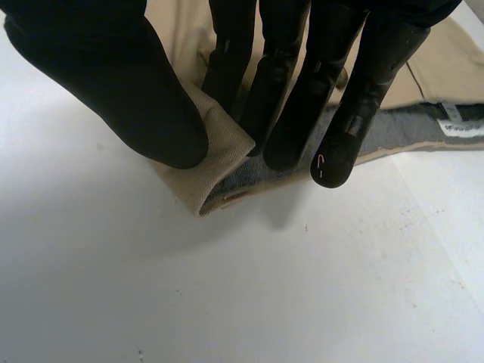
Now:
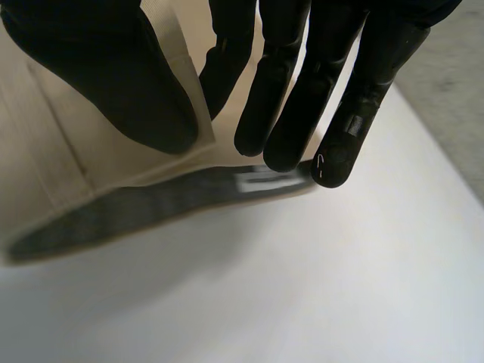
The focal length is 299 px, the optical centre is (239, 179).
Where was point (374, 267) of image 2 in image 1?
out of view
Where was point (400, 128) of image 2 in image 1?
out of view
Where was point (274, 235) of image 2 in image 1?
[459, 259]
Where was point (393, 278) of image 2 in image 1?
out of view
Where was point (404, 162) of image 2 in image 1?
out of view
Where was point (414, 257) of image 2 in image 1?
out of view
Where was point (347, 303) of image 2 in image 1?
out of view
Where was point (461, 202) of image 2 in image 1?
out of view
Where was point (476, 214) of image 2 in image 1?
out of view
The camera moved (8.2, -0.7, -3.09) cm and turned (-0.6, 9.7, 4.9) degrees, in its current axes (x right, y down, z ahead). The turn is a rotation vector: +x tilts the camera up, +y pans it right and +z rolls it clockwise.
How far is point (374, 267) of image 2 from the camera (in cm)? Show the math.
Match in image 1: out of view, so can't triangulate
Depth: about 29.5 cm
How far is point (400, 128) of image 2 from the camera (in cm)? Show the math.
Match in image 1: out of view, so can't triangulate
Depth: about 52.6 cm
